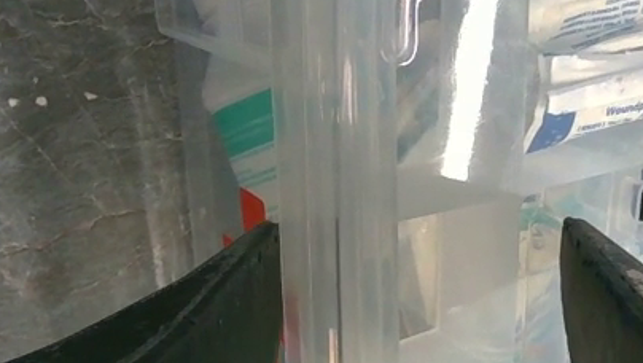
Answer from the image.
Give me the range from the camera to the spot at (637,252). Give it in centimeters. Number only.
15.8
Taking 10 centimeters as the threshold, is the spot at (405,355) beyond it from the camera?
yes
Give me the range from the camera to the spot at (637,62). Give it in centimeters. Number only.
15.1
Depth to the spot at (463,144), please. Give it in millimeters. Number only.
129
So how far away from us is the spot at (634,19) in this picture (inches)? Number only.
6.0
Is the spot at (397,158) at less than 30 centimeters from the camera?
yes
